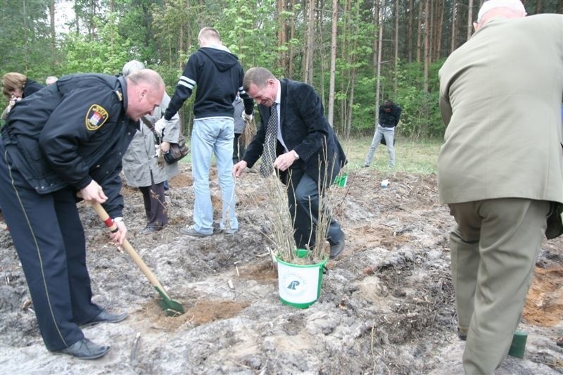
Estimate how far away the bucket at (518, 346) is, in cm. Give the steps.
Edge pixels: (523, 331), (515, 357)
True size ≈ 16.0 cm
Size in the image = √((523 − 515)² + (357 − 331)²) = 27 px
Focal length ≈ 430 px
Distance = focal length × true size / size in the image = 430 × 16.0 / 27 = 254.8 cm
